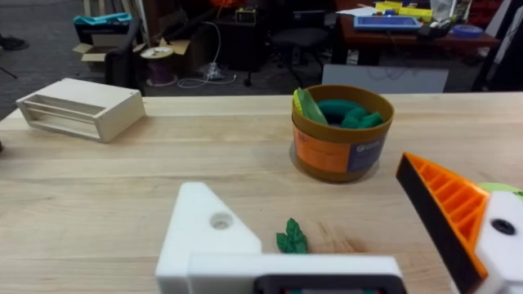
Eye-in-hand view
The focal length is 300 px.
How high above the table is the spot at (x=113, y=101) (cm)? 5.4 cm
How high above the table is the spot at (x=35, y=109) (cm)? 3.9 cm
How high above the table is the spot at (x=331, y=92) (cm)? 8.7 cm
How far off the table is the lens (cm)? 29.3 cm
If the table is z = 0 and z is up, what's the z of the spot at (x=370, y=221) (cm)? 0.0 cm
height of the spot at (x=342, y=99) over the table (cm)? 7.9 cm
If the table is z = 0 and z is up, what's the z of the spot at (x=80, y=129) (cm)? 1.6 cm
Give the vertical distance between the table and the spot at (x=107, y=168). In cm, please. 0.0 cm
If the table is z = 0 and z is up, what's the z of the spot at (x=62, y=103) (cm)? 4.7 cm
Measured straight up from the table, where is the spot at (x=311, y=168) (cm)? 1.9 cm
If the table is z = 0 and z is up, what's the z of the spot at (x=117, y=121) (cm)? 2.5 cm
